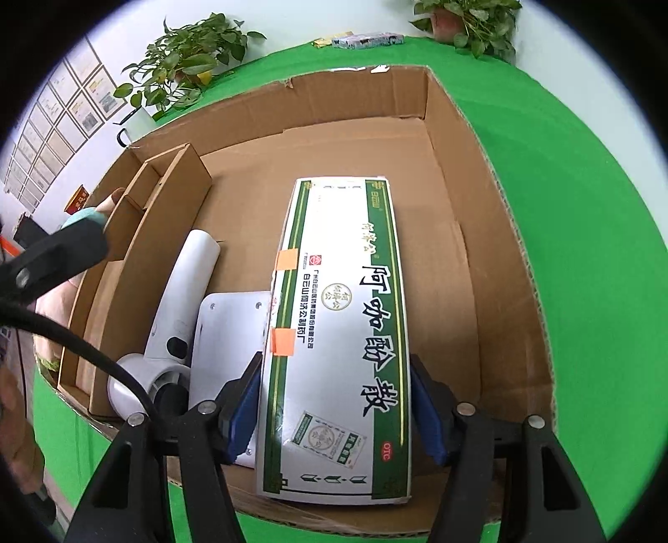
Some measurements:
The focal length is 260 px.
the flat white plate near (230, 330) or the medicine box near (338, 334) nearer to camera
medicine box
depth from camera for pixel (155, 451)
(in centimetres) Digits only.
5.7
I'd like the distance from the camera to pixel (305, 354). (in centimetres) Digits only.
10.1
